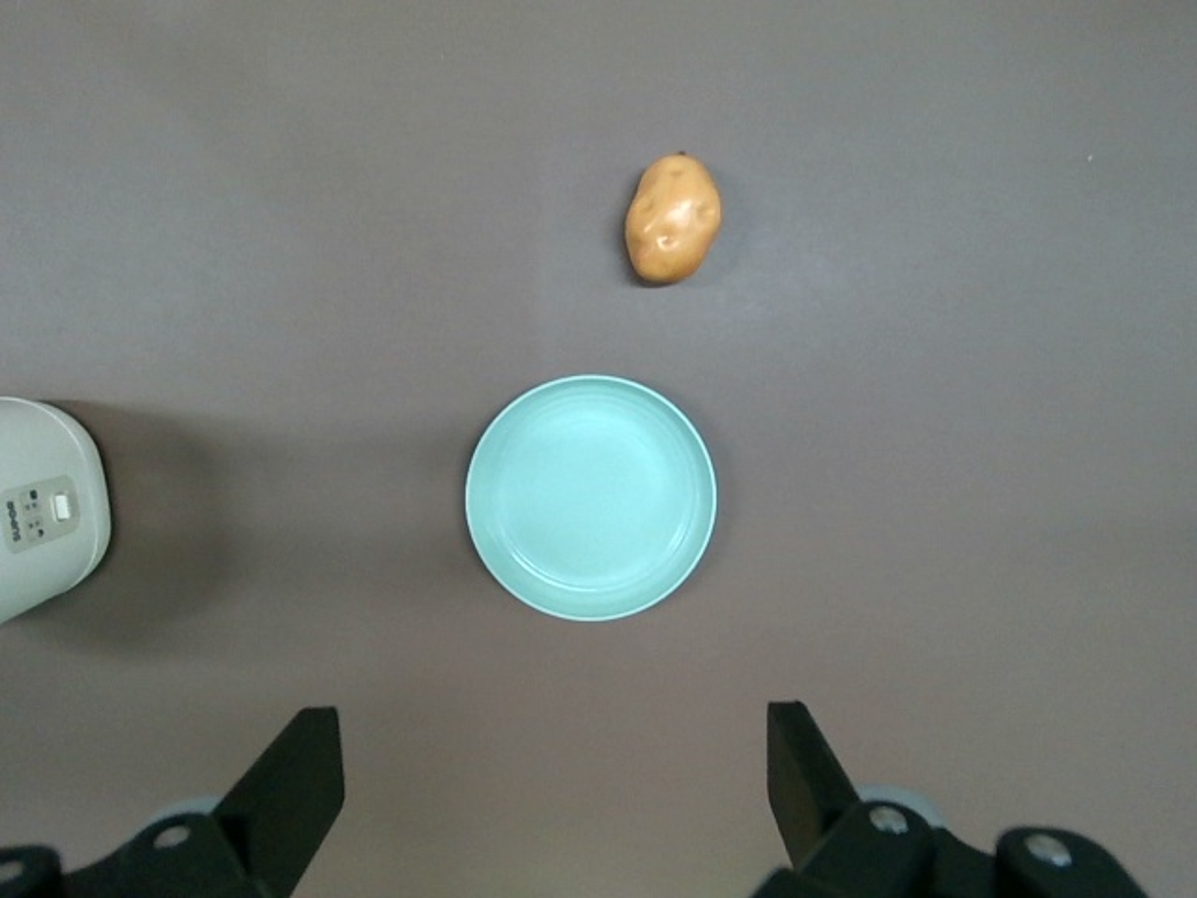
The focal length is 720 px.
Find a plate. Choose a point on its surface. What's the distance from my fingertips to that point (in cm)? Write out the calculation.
Where the fingertips would meet: pixel (561, 698), depth ≈ 15.5 cm
Plate: pixel (591, 476), depth ≈ 58.3 cm
Forward = object depth - fingertip depth = 58.3 - 15.5 = 42.8 cm
Right of the fingertips ≈ -0.2 cm
Down from the fingertips ≈ -3.3 cm
Straight-line distance = √(forward² + right² + down²) = √(42.8² + (-0.2)² + (-3.3)²) = 42.9 cm
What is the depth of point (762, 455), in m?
0.591
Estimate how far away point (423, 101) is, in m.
0.546
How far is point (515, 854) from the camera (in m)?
0.639
